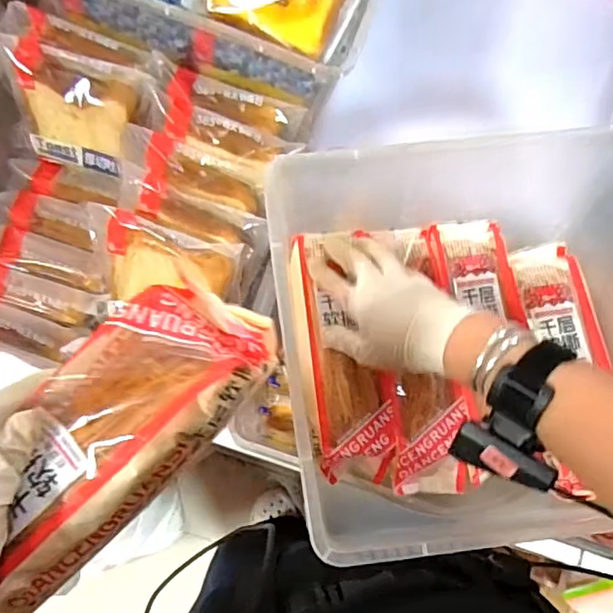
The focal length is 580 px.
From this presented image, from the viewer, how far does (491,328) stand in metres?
0.383

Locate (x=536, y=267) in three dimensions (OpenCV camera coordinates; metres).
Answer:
(0.210, -0.030, 0.544)

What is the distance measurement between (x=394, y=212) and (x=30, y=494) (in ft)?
1.478

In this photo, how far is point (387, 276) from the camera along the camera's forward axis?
0.469 metres

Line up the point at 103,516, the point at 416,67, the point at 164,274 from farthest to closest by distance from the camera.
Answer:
the point at 416,67
the point at 164,274
the point at 103,516

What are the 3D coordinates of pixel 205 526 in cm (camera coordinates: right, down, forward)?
(-22.5, 49.1, 122.0)

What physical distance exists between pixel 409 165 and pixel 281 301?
260 millimetres

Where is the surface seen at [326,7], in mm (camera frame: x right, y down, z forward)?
(16, -233, 525)

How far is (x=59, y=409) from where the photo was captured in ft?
0.941

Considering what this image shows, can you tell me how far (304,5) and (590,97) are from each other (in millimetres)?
333

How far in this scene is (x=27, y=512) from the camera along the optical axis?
26.8cm

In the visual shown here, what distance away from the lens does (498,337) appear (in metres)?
0.373

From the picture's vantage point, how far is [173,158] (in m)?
0.544

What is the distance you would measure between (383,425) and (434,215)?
242mm

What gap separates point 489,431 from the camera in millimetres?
379

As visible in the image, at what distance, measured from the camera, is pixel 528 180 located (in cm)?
57.1

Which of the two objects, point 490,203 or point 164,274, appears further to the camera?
point 490,203

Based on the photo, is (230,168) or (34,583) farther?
(230,168)

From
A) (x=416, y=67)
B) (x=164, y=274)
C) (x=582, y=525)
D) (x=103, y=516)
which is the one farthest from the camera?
(x=416, y=67)

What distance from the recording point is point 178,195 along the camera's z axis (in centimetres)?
54.1

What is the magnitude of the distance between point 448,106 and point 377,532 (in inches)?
17.67

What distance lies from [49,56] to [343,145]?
280 millimetres

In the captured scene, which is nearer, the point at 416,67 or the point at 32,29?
the point at 32,29
